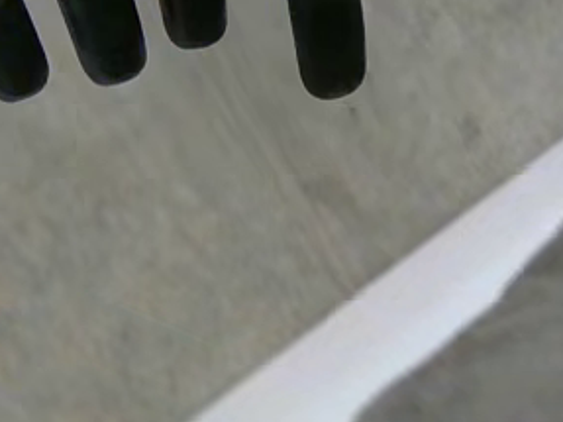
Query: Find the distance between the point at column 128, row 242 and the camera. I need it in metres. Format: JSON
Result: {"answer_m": 0.705}
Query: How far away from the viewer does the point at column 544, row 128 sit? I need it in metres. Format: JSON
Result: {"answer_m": 0.864}
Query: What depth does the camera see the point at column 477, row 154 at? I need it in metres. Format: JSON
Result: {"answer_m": 0.833}
